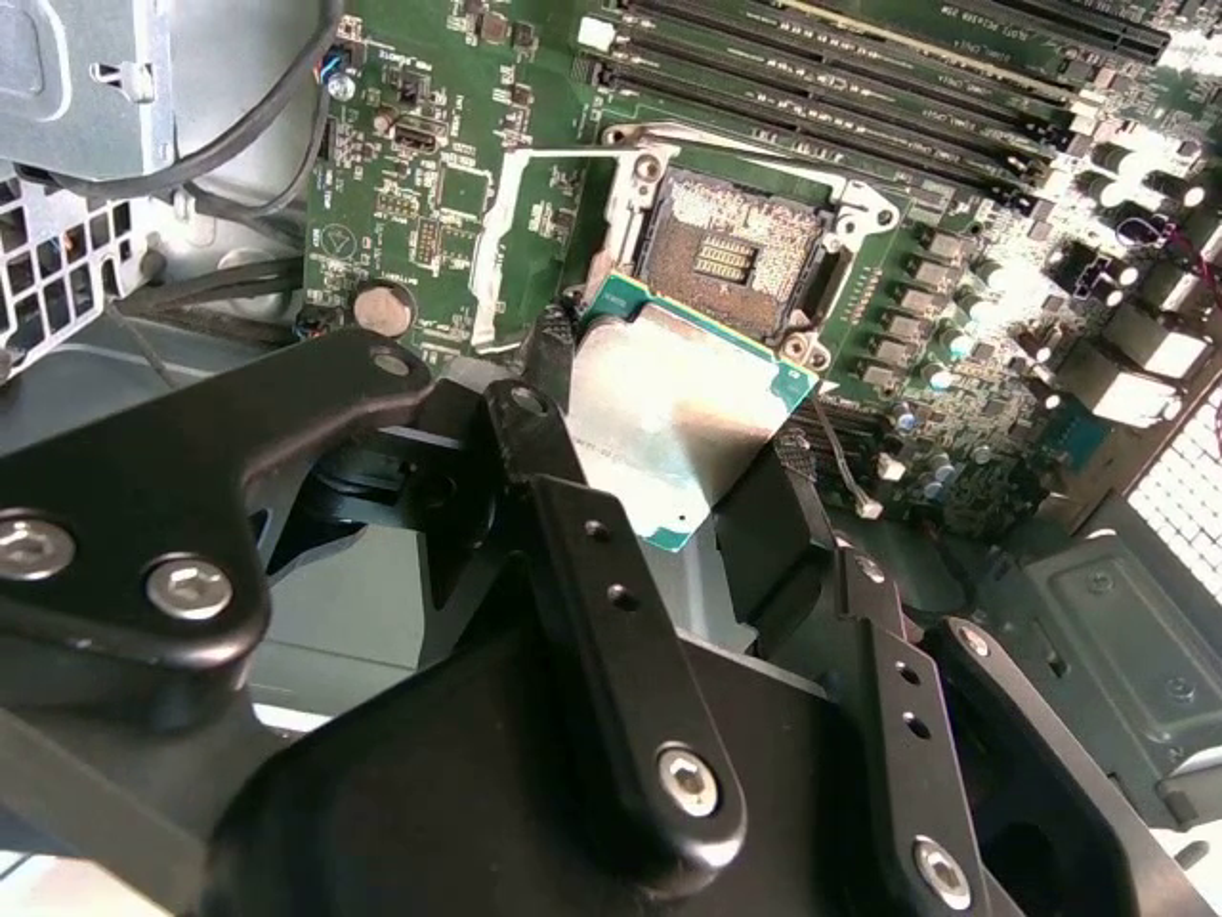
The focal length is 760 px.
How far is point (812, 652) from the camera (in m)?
0.11
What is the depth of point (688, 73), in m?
0.23
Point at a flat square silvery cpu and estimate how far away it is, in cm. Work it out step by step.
Location: (678, 411)
Opposite edges: (571, 368), (746, 466)
Apparent size = sqrt((746 - 571)^2 + (466 - 368)^2) = 201 px
Actual size ≈ 4.1 cm
Depth = focal length * actual size / apparent size = 760 * 4.1 / 201 = 15.5 cm
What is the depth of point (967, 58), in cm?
22.5
